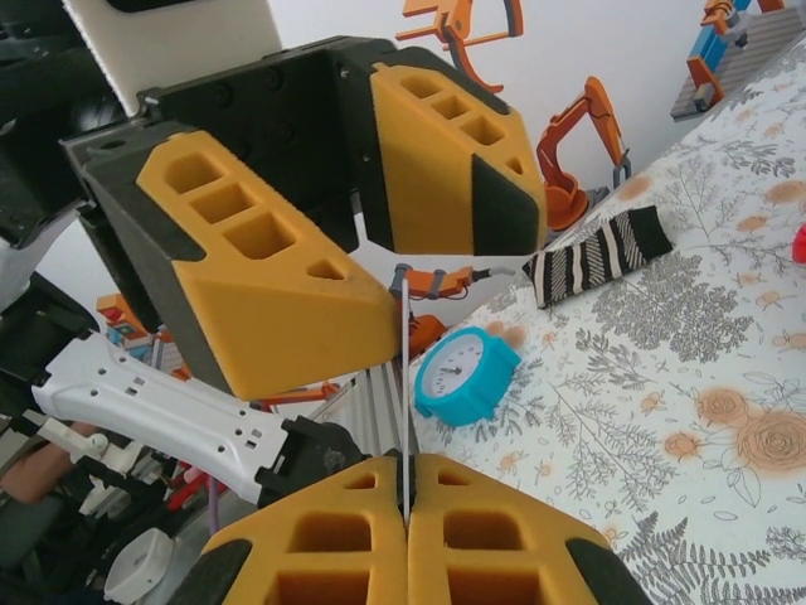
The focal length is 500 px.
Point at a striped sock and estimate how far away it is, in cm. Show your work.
Pixel: (598, 252)
Edge pixels: (534, 287), (661, 225)
Apparent span = √((661 - 534)² + (287 - 225)²) = 141 px
Physical span ≈ 14.4 cm
Distance from the camera = focal length × physical span / apparent span = 500 × 14.4 / 141 = 51.1 cm
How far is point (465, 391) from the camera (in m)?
0.490
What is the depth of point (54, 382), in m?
0.381
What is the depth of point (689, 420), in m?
0.353
